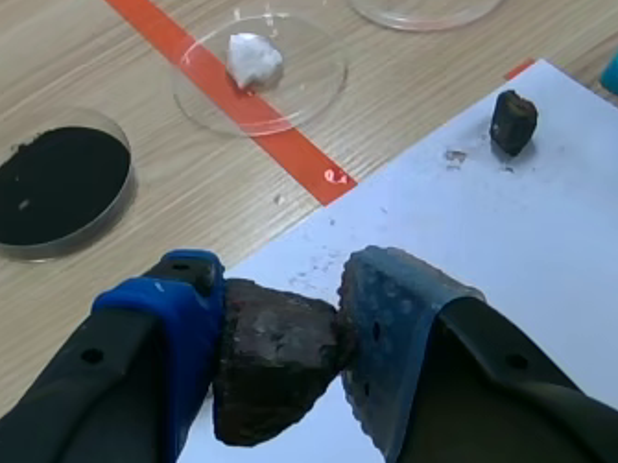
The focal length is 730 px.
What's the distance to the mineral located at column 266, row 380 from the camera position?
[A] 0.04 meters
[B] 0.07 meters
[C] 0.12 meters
[C] 0.12 meters

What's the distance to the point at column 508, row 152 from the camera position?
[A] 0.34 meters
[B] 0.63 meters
[A] 0.34 meters

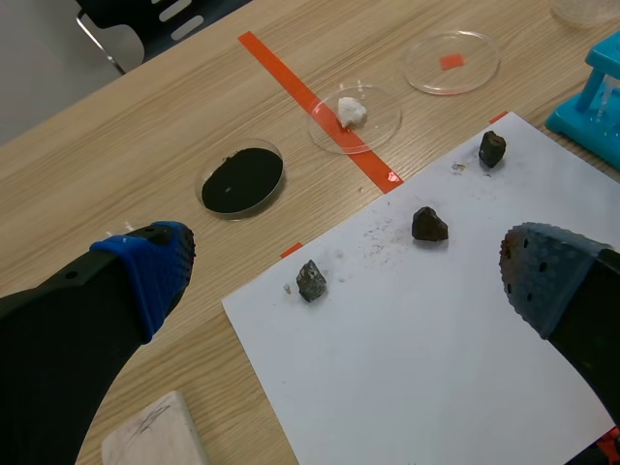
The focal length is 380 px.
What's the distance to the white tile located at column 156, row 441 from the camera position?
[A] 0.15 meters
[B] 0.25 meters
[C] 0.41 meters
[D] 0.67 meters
[B] 0.25 meters

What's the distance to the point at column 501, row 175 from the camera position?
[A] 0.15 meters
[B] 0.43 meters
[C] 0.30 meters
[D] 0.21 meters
[C] 0.30 meters

